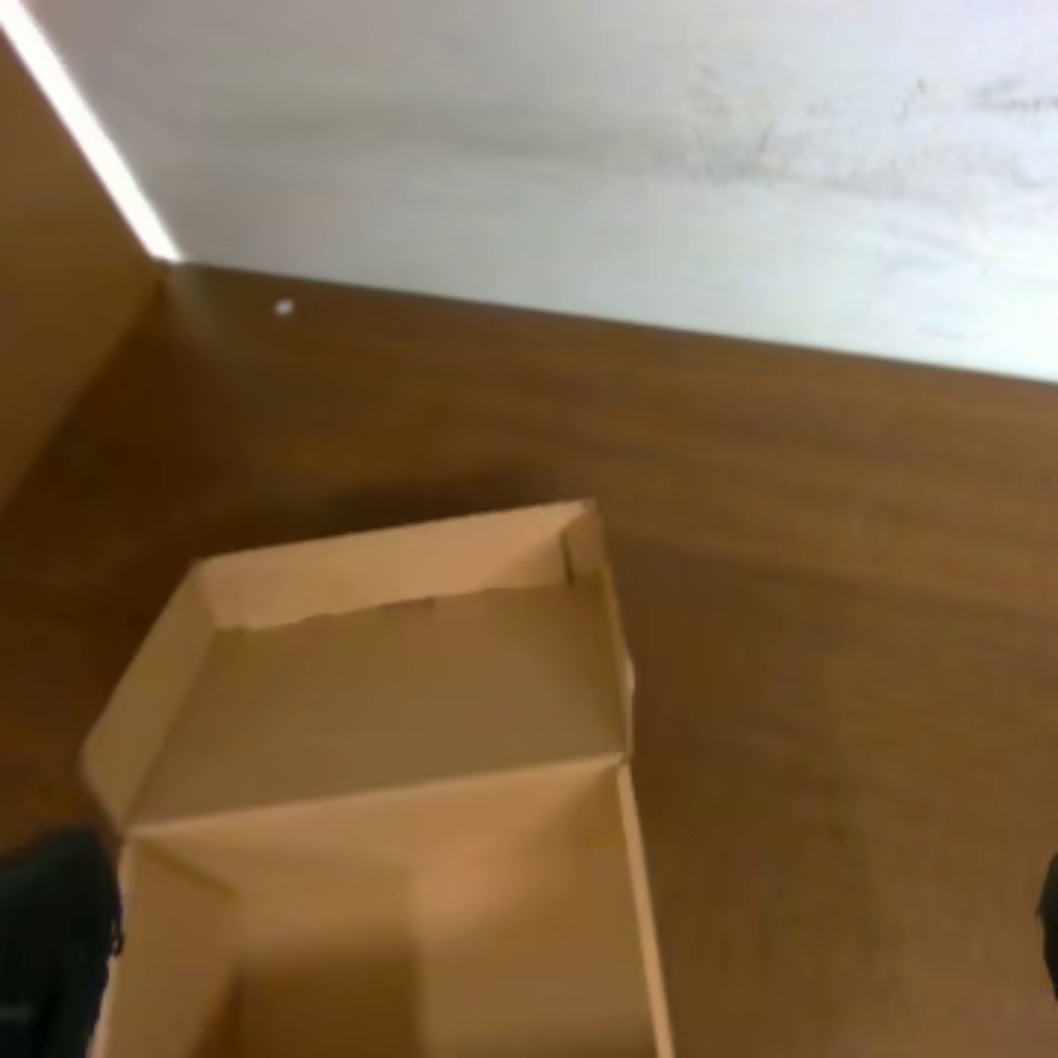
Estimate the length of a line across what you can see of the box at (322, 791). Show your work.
True size ≈ 20.4 cm
Opposite edges: (99, 801), (631, 779)
Apparent size = √((631 − 99)² + (801 − 779)²) = 532 px
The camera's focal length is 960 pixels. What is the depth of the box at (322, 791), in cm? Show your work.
Depth = focal length × true size ÷ apparent size = 960 × 20.4 ÷ 532 = 36.8 cm
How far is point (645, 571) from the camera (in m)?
0.51
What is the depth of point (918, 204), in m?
0.47
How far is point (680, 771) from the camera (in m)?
0.45
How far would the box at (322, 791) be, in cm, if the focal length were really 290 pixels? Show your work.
Depth = focal length × true size ÷ apparent size = 290 × 20.4 ÷ 532 = 11.1 cm
